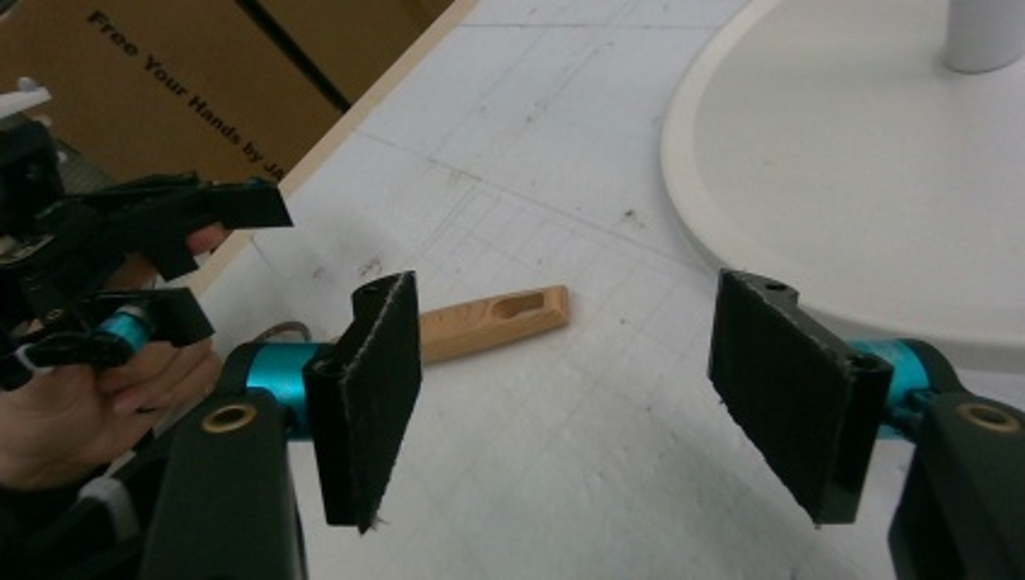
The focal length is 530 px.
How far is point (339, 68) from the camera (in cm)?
169.0
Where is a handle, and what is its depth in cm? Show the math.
Position in the image: (489, 325)
Edges: (488, 299), (500, 346)
Apparent span = sqrt((500 - 488)**2 + (346 - 299)**2) = 49 px
True span ~ 2.0 cm
Distance from the camera = focal length * true span / apparent span = 530 * 2.0 / 49 = 21.6 cm
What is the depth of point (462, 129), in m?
0.346
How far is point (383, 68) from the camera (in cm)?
175.5
